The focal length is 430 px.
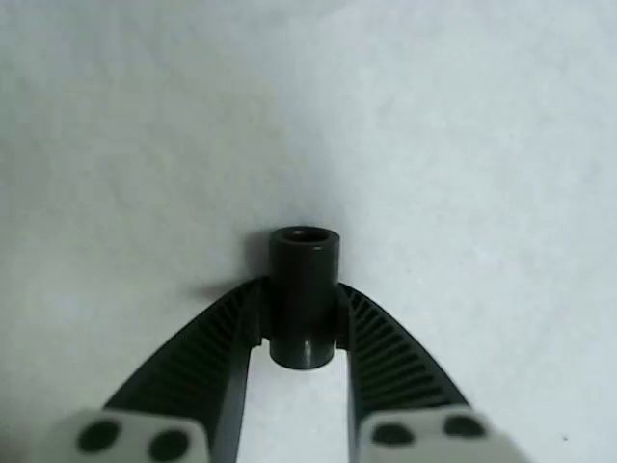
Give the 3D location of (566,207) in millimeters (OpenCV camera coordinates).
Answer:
(85, -8, 149)

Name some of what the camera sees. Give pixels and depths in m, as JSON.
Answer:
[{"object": "black sleeve", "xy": [306, 290], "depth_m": 0.125}]

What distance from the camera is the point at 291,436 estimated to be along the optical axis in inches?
6.81

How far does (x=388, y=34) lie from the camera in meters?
0.127

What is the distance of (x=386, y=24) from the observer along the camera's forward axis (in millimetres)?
126

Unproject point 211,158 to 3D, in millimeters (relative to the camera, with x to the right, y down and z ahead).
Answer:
(-33, -23, 136)

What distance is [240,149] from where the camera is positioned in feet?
0.444

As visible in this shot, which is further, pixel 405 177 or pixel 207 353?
pixel 405 177

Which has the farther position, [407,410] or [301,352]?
[301,352]

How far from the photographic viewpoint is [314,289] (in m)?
0.125

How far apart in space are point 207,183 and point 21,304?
0.077m

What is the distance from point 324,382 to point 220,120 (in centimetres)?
10.2

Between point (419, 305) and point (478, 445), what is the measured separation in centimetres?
8.5

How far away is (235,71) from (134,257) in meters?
0.069

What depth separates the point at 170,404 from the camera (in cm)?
8.6

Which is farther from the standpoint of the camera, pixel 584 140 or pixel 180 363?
pixel 584 140

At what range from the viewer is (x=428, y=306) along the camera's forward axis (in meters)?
0.158

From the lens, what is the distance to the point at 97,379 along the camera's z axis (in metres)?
0.159
